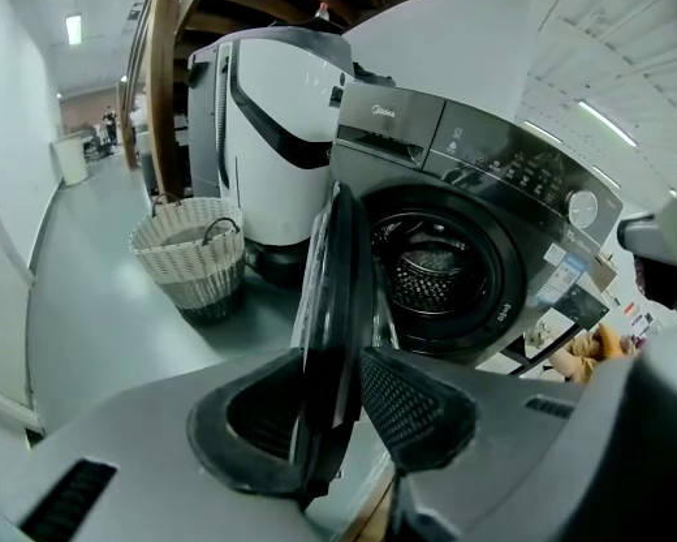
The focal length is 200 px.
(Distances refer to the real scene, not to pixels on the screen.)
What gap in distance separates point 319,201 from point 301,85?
0.441m

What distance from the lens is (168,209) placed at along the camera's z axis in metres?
0.624

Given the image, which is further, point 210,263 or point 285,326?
point 285,326

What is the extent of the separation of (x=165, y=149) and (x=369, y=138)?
4.613 feet

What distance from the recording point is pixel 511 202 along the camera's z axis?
258mm

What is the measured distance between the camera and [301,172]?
2.124ft

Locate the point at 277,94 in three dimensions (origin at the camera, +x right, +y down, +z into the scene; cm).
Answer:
(-18.6, -54.7, 45.7)

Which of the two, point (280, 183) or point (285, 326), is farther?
point (285, 326)

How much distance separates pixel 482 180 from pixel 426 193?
101mm

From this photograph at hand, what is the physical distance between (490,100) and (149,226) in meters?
2.211

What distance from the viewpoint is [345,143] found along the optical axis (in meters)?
0.364

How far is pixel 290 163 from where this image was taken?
606 millimetres

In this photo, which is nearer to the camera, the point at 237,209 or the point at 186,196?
the point at 237,209

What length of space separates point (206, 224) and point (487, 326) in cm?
107.4

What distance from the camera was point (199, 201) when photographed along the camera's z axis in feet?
2.335

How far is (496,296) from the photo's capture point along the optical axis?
363 mm

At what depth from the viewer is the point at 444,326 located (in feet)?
1.595

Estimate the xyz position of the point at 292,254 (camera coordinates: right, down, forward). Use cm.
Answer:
(-20.3, -7.0, 84.5)

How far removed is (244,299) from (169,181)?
41.62 inches

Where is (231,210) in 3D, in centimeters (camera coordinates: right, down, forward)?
(-44.3, -24.5, 72.0)

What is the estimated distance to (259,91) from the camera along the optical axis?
1.469ft

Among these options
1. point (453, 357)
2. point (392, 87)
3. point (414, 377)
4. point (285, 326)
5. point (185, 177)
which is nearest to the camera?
point (414, 377)

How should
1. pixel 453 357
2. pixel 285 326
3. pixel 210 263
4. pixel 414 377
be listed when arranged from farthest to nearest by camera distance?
pixel 285 326, pixel 210 263, pixel 453 357, pixel 414 377
